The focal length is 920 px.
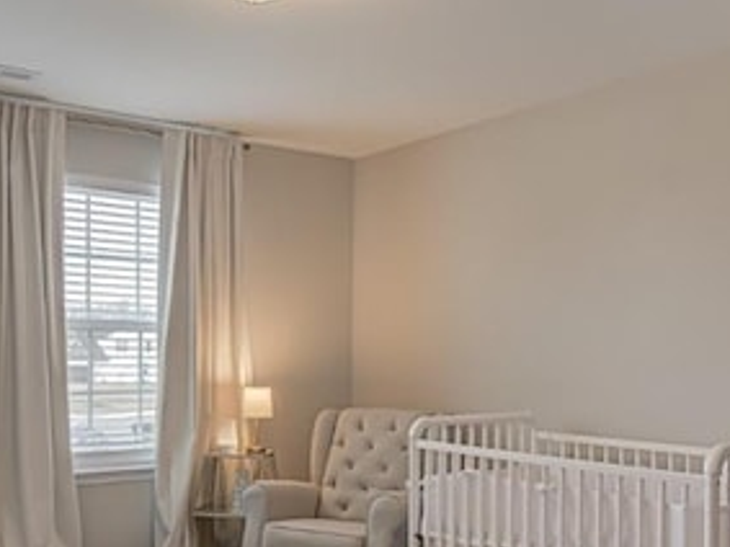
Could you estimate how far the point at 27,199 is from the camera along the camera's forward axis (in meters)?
4.52

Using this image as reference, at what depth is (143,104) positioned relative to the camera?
4.68 metres

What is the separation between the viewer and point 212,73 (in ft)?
13.5

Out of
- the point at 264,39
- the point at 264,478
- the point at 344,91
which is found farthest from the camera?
the point at 264,478

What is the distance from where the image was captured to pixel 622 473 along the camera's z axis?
2.99 m

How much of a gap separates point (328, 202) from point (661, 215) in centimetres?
230

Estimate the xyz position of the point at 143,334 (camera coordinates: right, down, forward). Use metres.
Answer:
(-1.24, 0.34, 5.09)

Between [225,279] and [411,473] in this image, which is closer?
[411,473]

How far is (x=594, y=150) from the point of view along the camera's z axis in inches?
169

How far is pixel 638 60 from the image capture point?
3.90 meters

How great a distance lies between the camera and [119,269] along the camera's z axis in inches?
197

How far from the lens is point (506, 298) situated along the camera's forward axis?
471 centimetres

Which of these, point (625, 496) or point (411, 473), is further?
point (411, 473)

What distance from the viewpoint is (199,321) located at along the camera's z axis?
505 centimetres

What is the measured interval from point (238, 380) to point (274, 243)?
866mm

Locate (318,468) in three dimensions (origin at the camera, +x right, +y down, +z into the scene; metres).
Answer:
(-0.26, 1.09, 5.06)

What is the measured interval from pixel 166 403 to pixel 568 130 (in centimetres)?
251

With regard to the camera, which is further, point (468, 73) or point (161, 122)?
point (161, 122)

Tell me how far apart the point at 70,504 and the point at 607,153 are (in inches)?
123

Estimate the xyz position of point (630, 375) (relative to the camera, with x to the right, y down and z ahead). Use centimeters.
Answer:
(118, 46, 405)

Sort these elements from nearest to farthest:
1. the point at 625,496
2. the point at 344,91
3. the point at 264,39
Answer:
1. the point at 625,496
2. the point at 264,39
3. the point at 344,91

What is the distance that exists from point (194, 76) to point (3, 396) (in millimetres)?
1793

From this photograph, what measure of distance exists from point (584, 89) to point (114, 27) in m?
2.10
